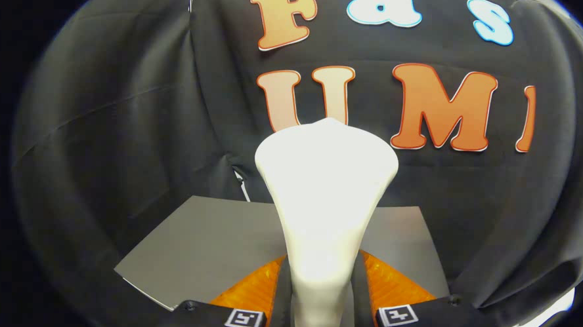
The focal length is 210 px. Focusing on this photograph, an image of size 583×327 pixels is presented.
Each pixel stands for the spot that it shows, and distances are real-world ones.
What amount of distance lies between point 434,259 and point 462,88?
599mm

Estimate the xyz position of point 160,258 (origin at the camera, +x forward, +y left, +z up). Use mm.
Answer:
(287, 235, -182)

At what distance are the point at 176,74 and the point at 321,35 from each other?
607 mm

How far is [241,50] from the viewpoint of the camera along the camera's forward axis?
2.512 ft

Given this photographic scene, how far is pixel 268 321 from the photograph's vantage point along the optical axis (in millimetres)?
65

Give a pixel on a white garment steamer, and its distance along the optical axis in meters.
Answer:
[324,200], 0.130 meters

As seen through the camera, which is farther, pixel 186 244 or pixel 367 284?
pixel 186 244

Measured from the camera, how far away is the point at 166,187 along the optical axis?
28.76 inches

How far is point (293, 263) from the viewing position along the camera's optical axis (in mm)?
121

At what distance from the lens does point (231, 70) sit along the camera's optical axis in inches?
32.86

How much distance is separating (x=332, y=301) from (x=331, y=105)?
69.8cm

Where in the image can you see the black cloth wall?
(113, 122)

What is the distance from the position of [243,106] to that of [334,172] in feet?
2.81

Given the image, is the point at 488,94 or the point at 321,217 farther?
the point at 488,94

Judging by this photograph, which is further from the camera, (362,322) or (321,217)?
(321,217)

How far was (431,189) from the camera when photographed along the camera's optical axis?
66.2 cm

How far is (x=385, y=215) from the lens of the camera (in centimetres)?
35.9

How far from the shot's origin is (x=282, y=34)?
0.67 m

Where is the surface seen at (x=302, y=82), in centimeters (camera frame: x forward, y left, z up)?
(72.5, -3.3, 33.6)
